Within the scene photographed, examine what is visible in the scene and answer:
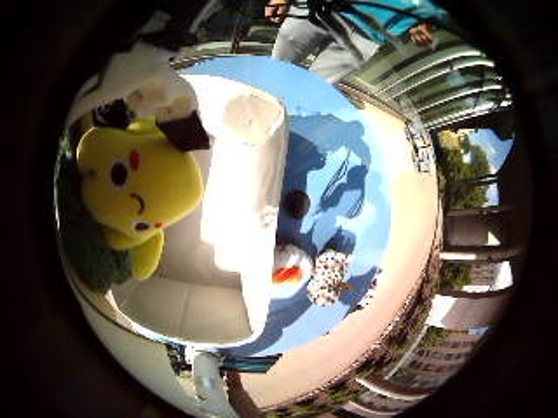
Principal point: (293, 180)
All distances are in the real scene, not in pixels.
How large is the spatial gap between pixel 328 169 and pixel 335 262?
0.842ft

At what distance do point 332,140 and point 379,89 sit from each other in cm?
276.8

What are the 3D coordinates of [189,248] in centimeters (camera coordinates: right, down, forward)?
(-20.8, 11.1, 20.8)

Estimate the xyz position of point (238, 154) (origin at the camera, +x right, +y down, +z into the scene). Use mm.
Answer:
(-117, -83, 262)

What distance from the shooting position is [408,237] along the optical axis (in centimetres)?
240.4

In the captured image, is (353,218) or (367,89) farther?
(367,89)

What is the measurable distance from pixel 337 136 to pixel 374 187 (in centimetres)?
25.9

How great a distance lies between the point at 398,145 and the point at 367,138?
3116 millimetres

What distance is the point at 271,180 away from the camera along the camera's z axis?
0.160 meters

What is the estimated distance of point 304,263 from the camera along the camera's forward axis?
0.260 meters

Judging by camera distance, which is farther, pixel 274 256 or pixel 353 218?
pixel 353 218

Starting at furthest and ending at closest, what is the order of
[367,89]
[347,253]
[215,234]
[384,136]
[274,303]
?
[384,136], [367,89], [347,253], [274,303], [215,234]

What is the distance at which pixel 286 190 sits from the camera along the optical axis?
324 millimetres

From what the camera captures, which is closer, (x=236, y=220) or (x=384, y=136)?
(x=236, y=220)

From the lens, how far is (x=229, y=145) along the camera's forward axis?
257 millimetres

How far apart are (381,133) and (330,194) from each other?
2.659m

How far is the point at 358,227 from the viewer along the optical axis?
429 mm

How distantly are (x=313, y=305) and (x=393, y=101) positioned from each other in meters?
3.950

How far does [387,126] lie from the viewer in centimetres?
235.1

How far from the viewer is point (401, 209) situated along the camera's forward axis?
7.340 feet

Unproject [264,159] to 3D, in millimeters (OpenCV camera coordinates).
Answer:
(-47, -56, 213)

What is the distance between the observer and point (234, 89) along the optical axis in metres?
0.137

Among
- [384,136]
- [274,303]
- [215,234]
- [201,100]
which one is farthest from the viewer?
[384,136]
